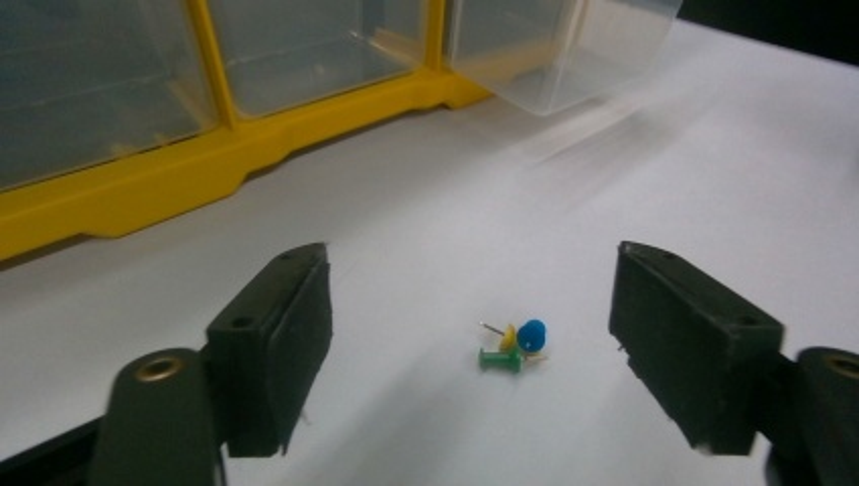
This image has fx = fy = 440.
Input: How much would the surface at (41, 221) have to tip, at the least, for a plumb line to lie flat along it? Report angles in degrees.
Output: 6 deg
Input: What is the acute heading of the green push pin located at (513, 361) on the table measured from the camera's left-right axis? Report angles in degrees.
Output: 11 deg
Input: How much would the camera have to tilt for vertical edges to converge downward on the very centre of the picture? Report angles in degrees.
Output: 46 deg
